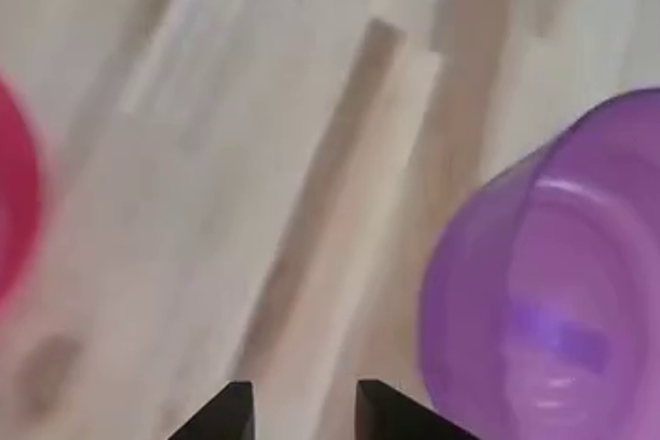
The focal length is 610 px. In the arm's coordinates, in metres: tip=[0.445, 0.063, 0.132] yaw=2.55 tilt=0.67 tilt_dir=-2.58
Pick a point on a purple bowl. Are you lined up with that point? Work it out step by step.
Purple bowl: pixel (631, 332)
Spot straight below the gripper: (178, 432)
Gap right in the picture ≈ 0.120 m
Gap up in the picture ≈ 0.028 m
Picture right, in the arm's axes = (cos(yaw), sin(yaw)) = (cos(2.55), sin(2.55)) = (-0.830, 0.558)
Picture up, in the arm's axes = (-sin(yaw), cos(yaw)) = (-0.558, -0.830)
Move = gap right × picture right + gap up × picture up = 0.120 × (-0.830, 0.558) + 0.028 × (-0.558, -0.830) = (-0.115, 0.044) m
Target = tip + move = (0.445, 0.063) + (-0.115, 0.044) = (0.330, 0.107) m
Length of the move = √((-0.115)² + 0.044²) = 0.123 m
Lined up (within 0.02 m)? 0.123 ≥ 0.02, so no
